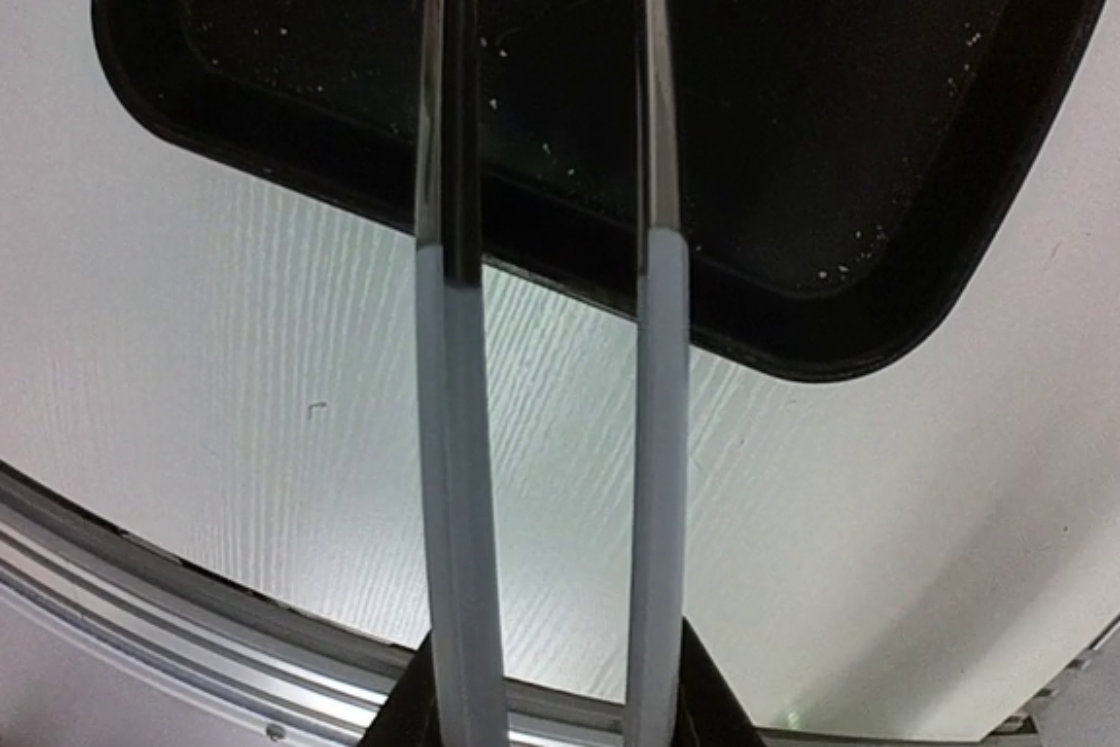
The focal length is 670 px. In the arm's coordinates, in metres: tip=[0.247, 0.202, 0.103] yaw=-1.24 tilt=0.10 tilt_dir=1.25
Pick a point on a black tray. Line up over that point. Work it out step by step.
Black tray: pixel (887, 4)
Where the gripper would land: (588, 344)
Error right in the picture ≈ 0.077 m
Error up in the picture ≈ 0.098 m
Picture right, in the arm's axes = (cos(yaw), sin(yaw)) = (cos(-1.24), sin(-1.24)) = (0.325, -0.946)
Picture up, in the arm's axes = (-sin(yaw), cos(yaw)) = (0.946, 0.325)
Move = error right · picture right + error up · picture up = 0.077 · (0.325, -0.946) + 0.098 · (0.946, 0.325) = (0.118, -0.041) m
Target = tip + move = (0.247, 0.202) + (0.118, -0.041) = (0.365, 0.161) m
Length of the move = √(0.118² + (-0.041)²) = 0.125 m
Lined up already (within 0.02 m)? 0.125 ≥ 0.02, so no
